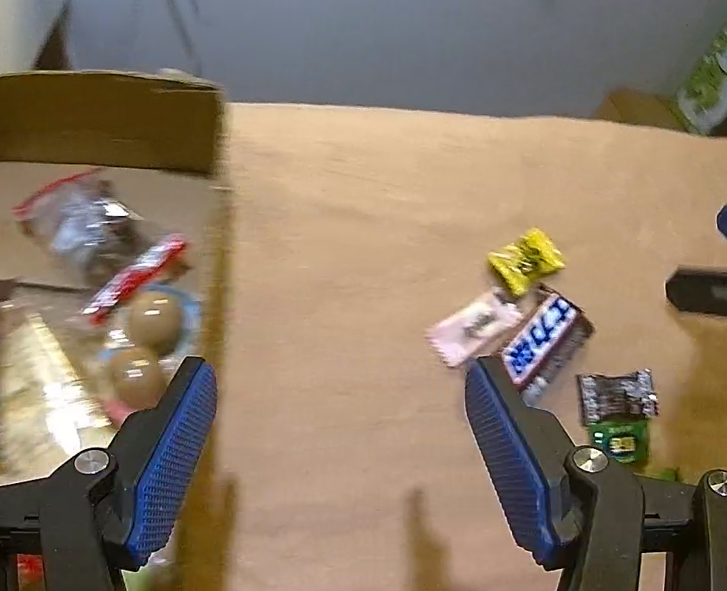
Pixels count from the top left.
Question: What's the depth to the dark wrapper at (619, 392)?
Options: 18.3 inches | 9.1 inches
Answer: 9.1 inches

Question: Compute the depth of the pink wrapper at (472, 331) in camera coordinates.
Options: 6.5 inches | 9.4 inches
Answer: 9.4 inches

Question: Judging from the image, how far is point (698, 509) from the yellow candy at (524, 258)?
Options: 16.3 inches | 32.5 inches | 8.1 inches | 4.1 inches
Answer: 8.1 inches

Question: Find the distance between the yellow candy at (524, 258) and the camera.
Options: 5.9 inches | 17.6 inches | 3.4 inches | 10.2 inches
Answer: 10.2 inches

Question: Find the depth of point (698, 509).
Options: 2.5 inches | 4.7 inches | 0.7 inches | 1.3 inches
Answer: 2.5 inches

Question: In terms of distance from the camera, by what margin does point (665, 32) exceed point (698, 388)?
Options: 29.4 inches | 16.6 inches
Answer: 16.6 inches

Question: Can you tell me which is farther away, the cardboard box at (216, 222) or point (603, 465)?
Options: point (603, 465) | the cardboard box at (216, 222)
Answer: the cardboard box at (216, 222)

